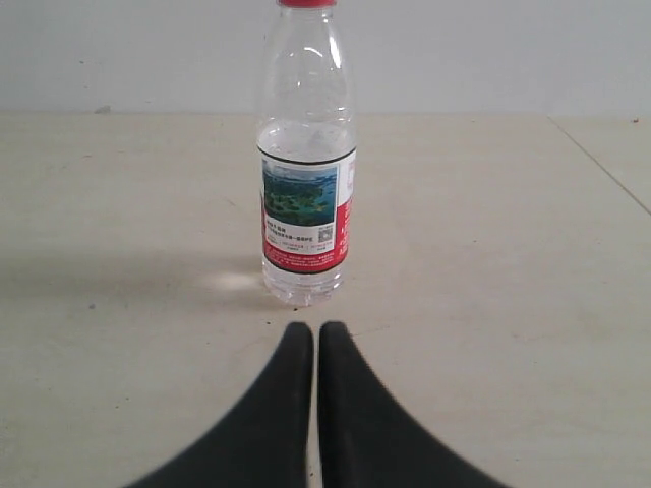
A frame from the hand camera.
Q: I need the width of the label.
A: Just about 2.3 inches.
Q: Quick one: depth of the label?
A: About 12.5 inches from the camera.
